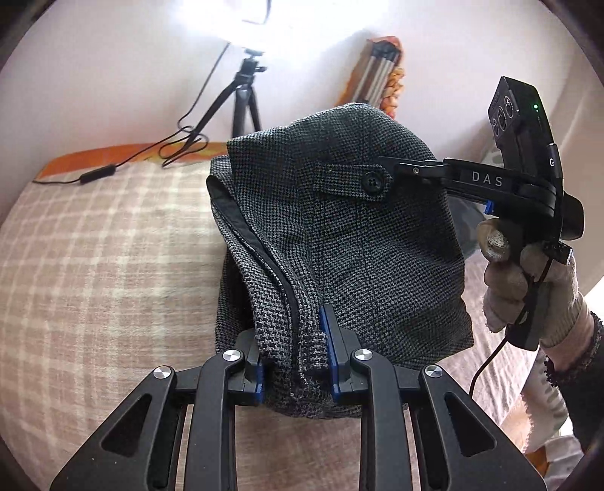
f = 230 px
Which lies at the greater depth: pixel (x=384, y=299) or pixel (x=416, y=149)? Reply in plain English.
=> Of pixel (x=384, y=299) and pixel (x=416, y=149), the camera is farther from pixel (x=416, y=149).
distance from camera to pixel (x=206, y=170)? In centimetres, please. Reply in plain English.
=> Relative to the camera, pixel (x=206, y=170) sits at a depth of 33.7 cm.
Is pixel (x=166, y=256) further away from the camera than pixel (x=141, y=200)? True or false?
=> false
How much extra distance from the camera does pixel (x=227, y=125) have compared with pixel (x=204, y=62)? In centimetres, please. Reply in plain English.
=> Relative to the camera, pixel (x=227, y=125) is deeper than pixel (x=204, y=62) by 12.0 cm.
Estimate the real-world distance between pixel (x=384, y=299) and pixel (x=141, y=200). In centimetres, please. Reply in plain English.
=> distance from pixel (x=384, y=299) to pixel (x=141, y=200) is roughly 30.9 cm
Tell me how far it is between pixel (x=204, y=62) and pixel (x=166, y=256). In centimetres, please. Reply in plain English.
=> As the crow flies, pixel (x=204, y=62) to pixel (x=166, y=256) is 33.6 cm.
